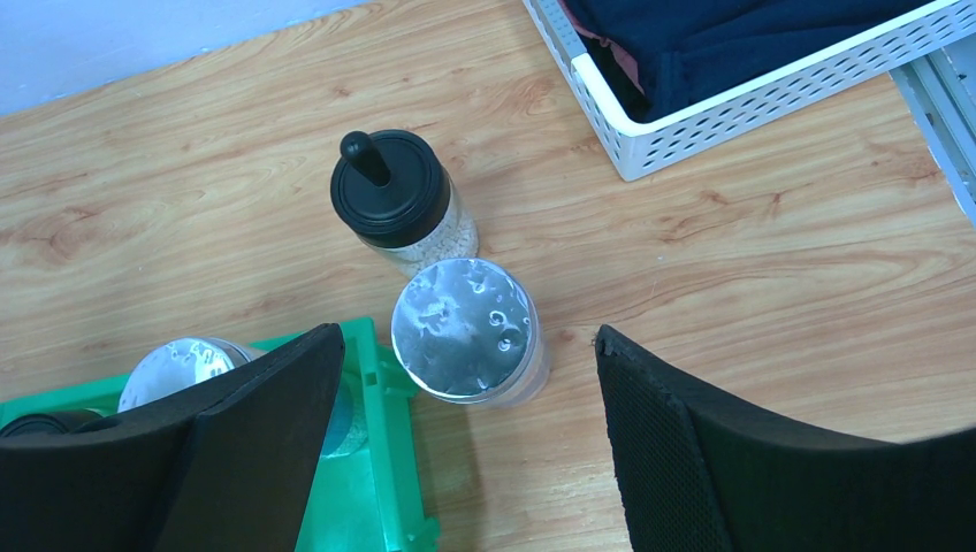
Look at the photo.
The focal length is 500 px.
Is the white perforated basket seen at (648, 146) still farther away than 100 mm along the line the tool tip is pointing? Write 1 for yes and 0 for no.
1
Which way, and how far, should the hand shift sideways to be centered on the white perforated basket (millimeters)?
right by 106 mm
